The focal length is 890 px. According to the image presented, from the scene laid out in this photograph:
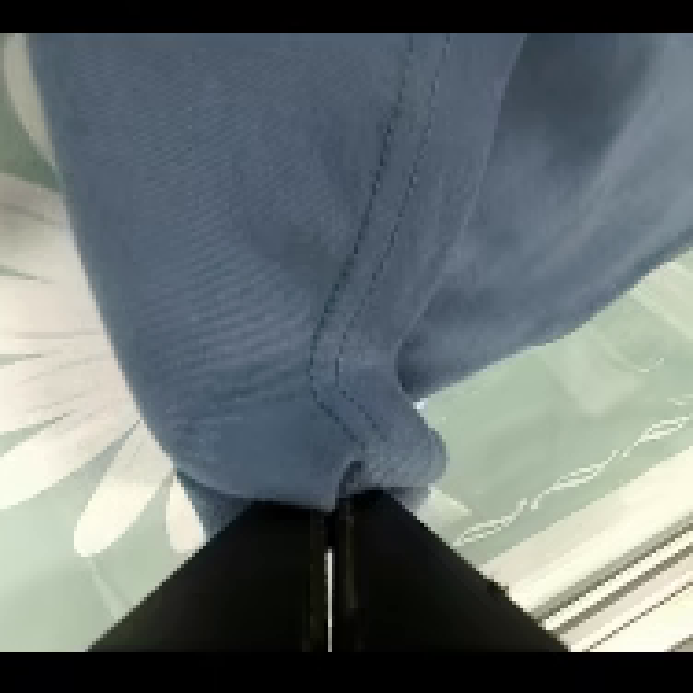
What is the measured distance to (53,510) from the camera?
0.17 meters

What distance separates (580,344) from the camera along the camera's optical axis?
23.1 centimetres

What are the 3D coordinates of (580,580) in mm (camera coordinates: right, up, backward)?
(85, -85, -321)

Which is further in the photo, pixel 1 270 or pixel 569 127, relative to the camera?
pixel 569 127

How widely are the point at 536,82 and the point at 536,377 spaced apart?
0.299 feet

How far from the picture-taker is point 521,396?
0.23 m

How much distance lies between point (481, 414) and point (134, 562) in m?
0.09

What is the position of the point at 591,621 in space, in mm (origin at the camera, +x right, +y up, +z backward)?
(94, -105, -337)

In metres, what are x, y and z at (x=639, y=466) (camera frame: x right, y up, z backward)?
(0.096, -0.039, -0.291)

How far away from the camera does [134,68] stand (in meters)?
0.12

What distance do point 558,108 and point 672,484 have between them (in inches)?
7.53

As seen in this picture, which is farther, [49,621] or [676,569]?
[676,569]

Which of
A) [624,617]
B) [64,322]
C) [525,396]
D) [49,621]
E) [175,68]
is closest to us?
[175,68]

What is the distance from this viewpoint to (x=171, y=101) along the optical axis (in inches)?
4.65

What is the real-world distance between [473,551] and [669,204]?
121 mm

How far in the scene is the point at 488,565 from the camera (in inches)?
10.95

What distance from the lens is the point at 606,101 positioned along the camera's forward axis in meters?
0.17

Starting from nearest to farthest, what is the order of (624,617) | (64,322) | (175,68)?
(175,68)
(64,322)
(624,617)

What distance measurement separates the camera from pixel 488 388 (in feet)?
0.73

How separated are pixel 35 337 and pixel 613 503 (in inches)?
8.42

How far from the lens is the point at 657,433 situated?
28.4 cm

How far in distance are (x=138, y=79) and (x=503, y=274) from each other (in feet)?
0.28
